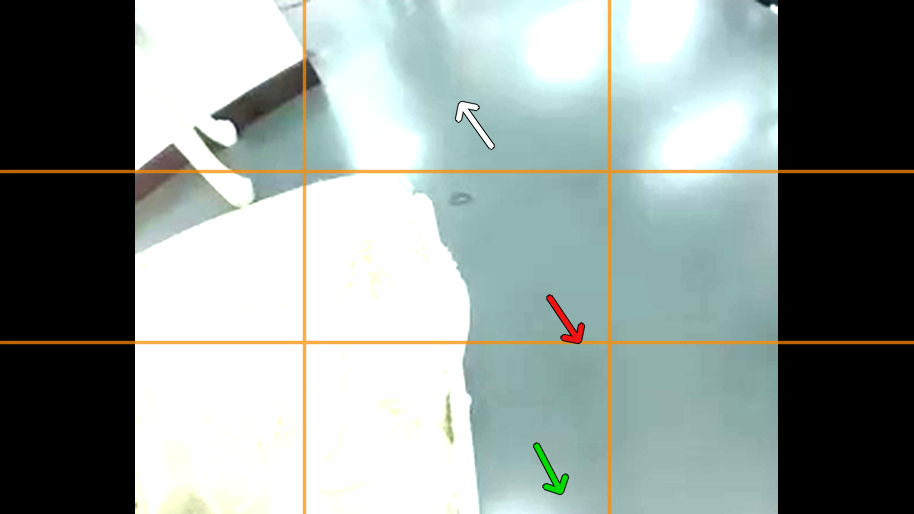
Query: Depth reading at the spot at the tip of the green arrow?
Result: Roughly 15.7 inches.
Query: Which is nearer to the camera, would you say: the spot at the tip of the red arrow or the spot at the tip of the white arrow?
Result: The spot at the tip of the red arrow.
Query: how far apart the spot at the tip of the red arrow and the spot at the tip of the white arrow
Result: Roughly 25.6 inches.
